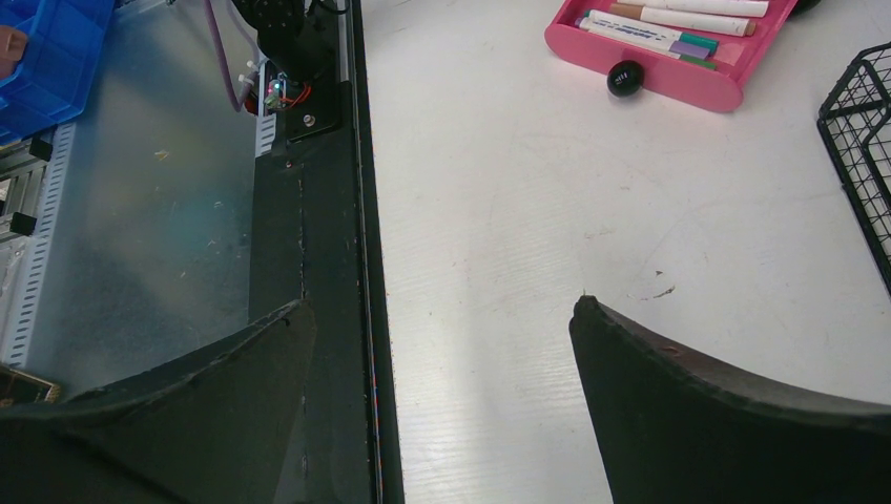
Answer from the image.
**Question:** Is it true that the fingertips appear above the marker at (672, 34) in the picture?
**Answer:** no

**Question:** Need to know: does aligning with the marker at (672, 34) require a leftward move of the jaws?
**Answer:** no

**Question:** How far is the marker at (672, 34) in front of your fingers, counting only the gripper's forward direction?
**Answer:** 317 mm

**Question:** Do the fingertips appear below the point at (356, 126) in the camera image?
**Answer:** yes

